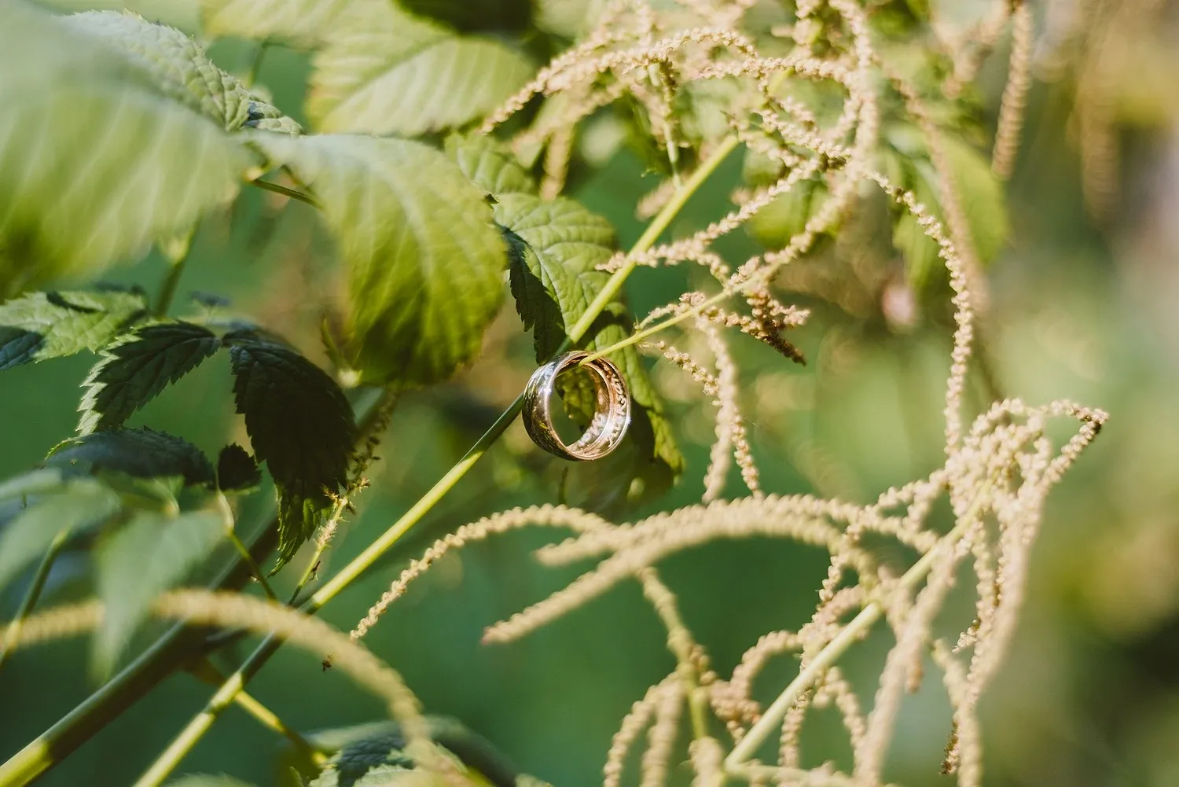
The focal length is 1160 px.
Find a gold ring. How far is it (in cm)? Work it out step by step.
Position in the image: (603, 414)
Edge pixels: (523, 404), (629, 413)
Span in pixels = √((629 - 523)² + (413 - 404)²) = 106 px
True span ≈ 2.2 cm
Distance = focal length × true span / span in pixels = 1160 × 2.2 / 106 = 24.1 cm
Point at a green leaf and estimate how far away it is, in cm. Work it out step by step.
Position in the image: (568, 297)
Edge pixels: (523, 196), (665, 487)
Span in pixels = √((665 - 523)² + (487 - 196)²) = 324 px
True span ≈ 7.1 cm
Distance = focal length × true span / span in pixels = 1160 × 7.1 / 324 = 25.4 cm
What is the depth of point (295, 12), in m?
0.256
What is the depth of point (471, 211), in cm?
19.9
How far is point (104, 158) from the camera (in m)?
0.169
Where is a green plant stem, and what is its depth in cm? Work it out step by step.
Position in the image: (834, 652)
Edge pixels: (725, 770), (980, 494)
Span in pixels = √((980 - 725)² + (770 - 494)²) = 376 px
True span ≈ 7.0 cm
Distance = focal length × true span / span in pixels = 1160 × 7.0 / 376 = 21.6 cm
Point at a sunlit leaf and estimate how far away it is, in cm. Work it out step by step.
Position in the image: (403, 250)
Edge pixels: (347, 134), (457, 365)
Span in pixels = √((457 - 347)² + (365 - 134)²) = 256 px
True span ≈ 4.3 cm
Distance = focal length × true span / span in pixels = 1160 × 4.3 / 256 = 19.5 cm
